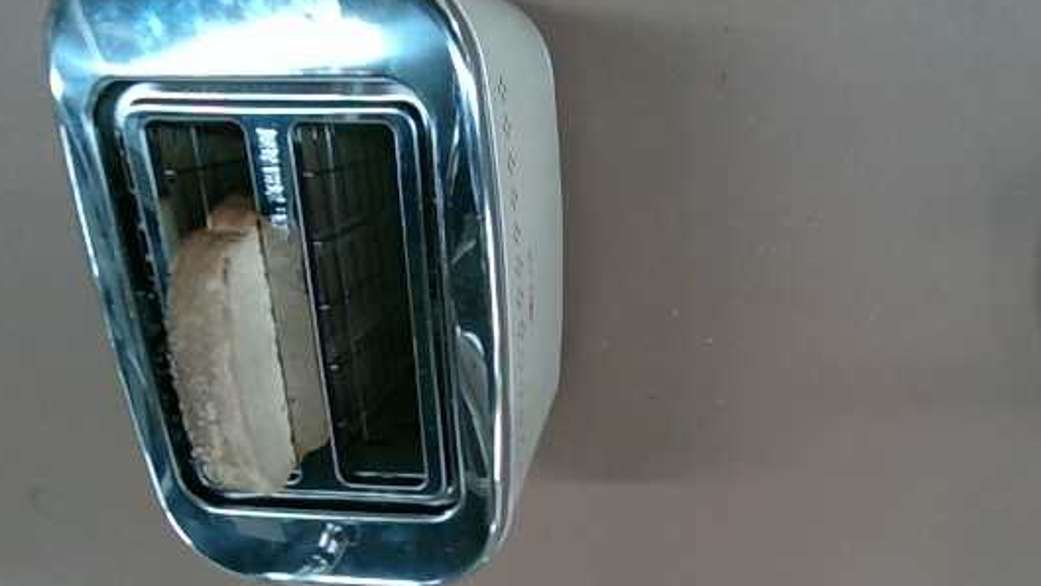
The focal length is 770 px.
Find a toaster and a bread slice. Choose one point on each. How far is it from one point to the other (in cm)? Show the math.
Toaster: pixel (323, 79), depth ≈ 24.5 cm
Bread slice: pixel (244, 368), depth ≈ 25.4 cm
Offset across the image ≈ 9.8 cm
Depth offset = 25.4 − 24.5 = 0.9 cm
Straight-line distance = √(offset across the image² + depth offset²) = √(9.8² + 0.9²) = 9.8 cm
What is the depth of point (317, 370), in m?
0.294
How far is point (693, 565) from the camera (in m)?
0.532
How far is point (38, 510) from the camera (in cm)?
54.8
